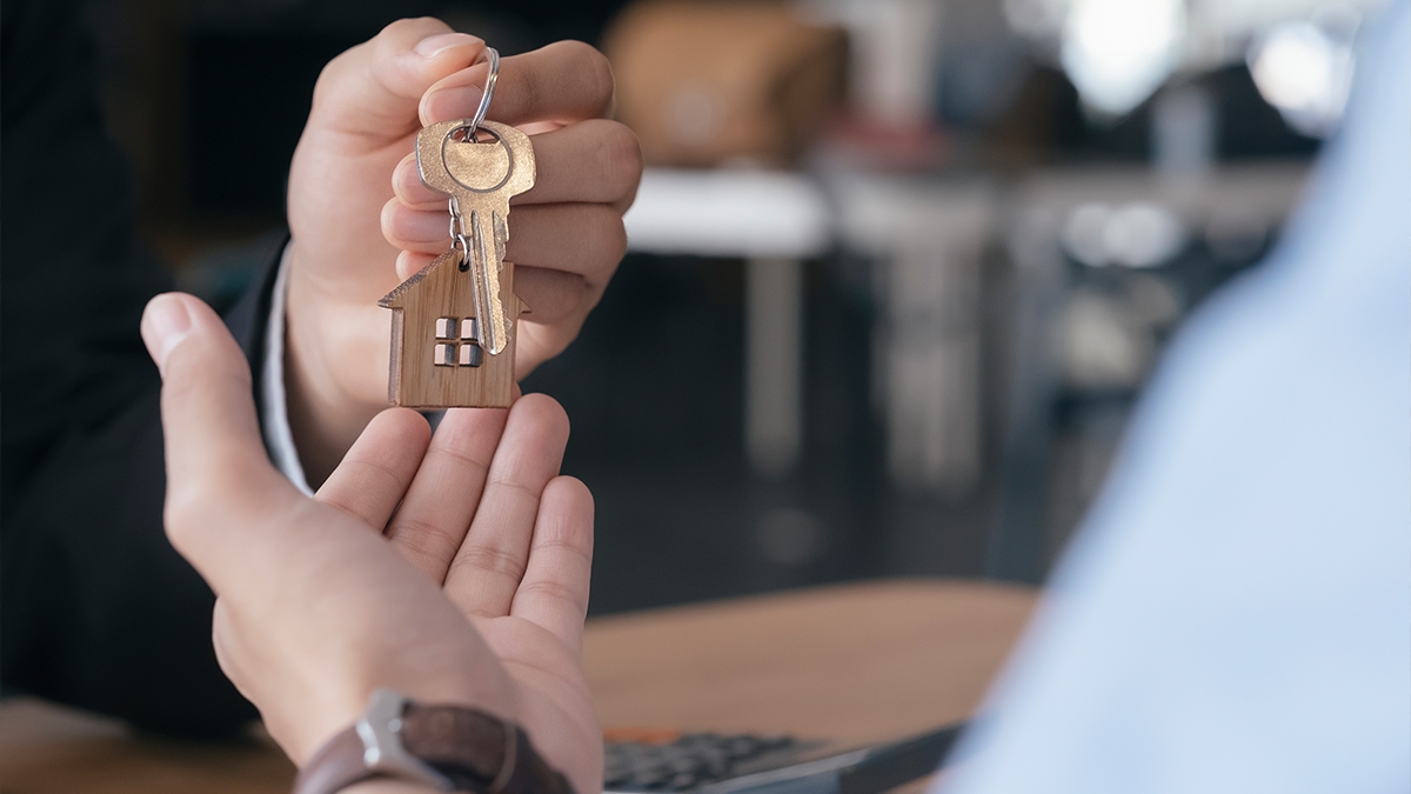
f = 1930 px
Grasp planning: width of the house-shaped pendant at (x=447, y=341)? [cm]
I'd estimate 3.7 centimetres.
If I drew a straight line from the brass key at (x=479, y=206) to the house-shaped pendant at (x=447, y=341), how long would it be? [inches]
About 1.3 inches, straight-line.
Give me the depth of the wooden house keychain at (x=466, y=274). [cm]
The wooden house keychain at (x=466, y=274) sits about 46.7 centimetres away.
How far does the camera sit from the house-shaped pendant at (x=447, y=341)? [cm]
Maybe 46.5 centimetres.
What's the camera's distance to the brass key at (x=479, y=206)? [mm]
Roughly 464 millimetres from the viewpoint.
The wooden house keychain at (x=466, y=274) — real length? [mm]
That's around 87 millimetres.
